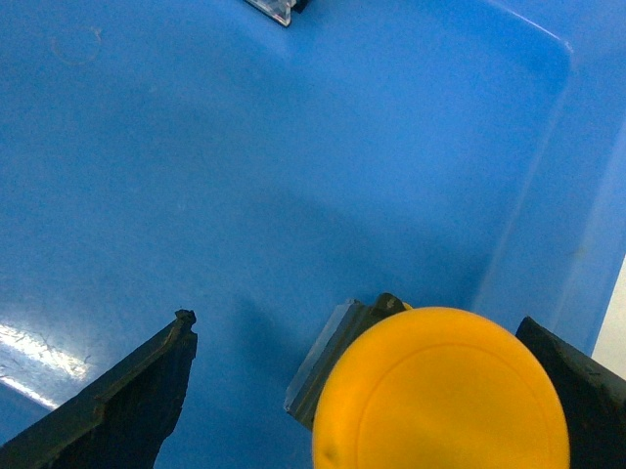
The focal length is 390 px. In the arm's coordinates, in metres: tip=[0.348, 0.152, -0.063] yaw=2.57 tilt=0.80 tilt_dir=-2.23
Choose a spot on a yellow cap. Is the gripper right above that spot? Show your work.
Yellow cap: pixel (440, 390)
Going straight down, the gripper lands at: (355, 332)
Offset right in the image ≈ 0.008 m
Offset up in the image ≈ -0.010 m
Image right, in the arm's axes = (cos(yaw), sin(yaw)) = (cos(2.57), sin(2.57)) = (-0.841, 0.541)
Image up, in the arm's axes = (-sin(yaw), cos(yaw)) = (-0.541, -0.841)
Move = offset right × image right + offset up × image up = 0.008 × (-0.841, 0.541) + (-0.010) × (-0.541, -0.841) = (-0.001, 0.013) m
Target = tip + move = (0.348, 0.152) + (-0.001, 0.013) = (0.347, 0.165) m
Length of the move = √((-0.001)² + 0.013²) = 0.013 m
Lined up (within 0.02 m)? 0.013 < 0.02, so yes
